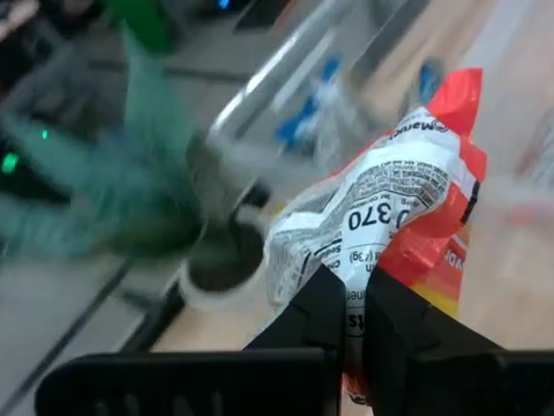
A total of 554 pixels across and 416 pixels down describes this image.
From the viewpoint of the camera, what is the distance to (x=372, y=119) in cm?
38.7

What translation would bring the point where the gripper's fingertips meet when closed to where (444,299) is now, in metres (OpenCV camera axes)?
(0.030, 0.008, 0.001)

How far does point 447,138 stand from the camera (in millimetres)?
102

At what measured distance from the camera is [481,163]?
0.343ft

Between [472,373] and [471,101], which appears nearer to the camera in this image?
[472,373]

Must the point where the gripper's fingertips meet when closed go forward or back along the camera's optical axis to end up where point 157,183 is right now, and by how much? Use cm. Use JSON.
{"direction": "forward", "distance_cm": 18.1}

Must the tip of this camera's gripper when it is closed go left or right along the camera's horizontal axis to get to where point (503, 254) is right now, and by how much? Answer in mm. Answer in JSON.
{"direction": "right", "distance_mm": 175}

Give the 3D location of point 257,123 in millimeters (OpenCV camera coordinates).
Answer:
(-17, -80, 357)

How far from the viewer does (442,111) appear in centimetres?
10.8

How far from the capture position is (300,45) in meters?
0.398

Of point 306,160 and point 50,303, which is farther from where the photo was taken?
point 50,303

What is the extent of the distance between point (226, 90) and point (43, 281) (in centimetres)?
157.6

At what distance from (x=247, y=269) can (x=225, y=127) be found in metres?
0.126

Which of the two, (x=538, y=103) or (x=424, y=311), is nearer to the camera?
(x=424, y=311)

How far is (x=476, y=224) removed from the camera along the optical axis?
33.3cm

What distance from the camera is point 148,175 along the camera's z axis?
287mm

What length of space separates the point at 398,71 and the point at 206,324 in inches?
17.19

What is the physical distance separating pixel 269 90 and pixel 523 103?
0.953 feet

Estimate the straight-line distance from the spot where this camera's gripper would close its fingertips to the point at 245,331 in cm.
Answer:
29.9

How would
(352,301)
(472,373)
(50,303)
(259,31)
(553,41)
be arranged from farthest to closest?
(259,31), (50,303), (553,41), (352,301), (472,373)

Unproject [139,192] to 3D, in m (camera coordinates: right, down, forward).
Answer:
(-0.101, -0.011, 0.286)

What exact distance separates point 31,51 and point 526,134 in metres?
2.569

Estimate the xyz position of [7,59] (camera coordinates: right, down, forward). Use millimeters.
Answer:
(-1433, -793, 2134)

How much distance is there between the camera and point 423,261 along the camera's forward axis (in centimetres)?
10.3

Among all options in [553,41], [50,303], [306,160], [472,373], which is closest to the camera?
[472,373]

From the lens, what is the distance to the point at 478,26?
20.49 inches

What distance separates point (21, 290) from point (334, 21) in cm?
238.3
